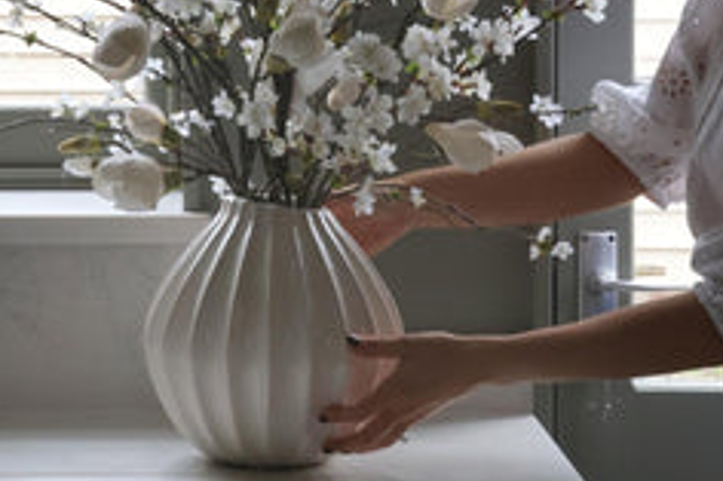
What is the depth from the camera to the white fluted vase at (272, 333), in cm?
183.3
